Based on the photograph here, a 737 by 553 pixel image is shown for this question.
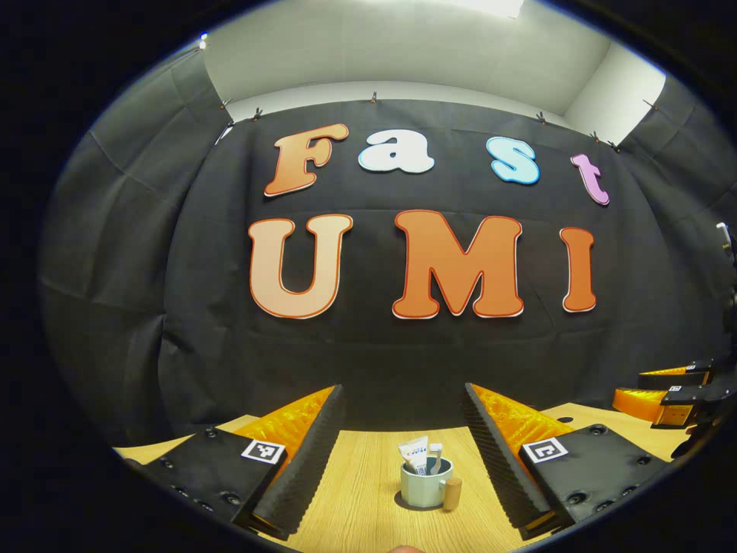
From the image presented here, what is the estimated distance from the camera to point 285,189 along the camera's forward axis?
73.0cm

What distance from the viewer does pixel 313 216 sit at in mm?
687

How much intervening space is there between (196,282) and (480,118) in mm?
1260

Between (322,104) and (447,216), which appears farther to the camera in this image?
(322,104)

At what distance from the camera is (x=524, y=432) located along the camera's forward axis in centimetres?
6.7

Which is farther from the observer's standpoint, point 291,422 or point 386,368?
point 386,368

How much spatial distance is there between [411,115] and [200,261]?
3.223 feet

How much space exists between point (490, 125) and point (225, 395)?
148.9cm

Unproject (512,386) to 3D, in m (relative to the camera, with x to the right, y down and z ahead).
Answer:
(0.413, 0.376, 0.557)

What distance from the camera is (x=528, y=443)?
5.7 cm

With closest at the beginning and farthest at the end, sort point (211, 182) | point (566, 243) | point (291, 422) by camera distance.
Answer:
point (291, 422), point (566, 243), point (211, 182)

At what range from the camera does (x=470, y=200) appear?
646mm

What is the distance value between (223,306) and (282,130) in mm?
831

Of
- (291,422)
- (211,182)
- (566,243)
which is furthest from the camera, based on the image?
(211,182)

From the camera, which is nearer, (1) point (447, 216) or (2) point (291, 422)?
(2) point (291, 422)

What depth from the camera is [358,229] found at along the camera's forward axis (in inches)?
25.94

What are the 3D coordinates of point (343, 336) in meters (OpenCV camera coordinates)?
(-0.068, 0.175, 0.615)

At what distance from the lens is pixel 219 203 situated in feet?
2.417

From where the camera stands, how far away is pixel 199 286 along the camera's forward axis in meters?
0.662

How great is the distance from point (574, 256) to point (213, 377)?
50.38 inches

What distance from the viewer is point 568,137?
656mm

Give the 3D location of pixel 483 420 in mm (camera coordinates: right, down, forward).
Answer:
(51, 78, 86)

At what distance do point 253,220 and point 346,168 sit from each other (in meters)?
0.356
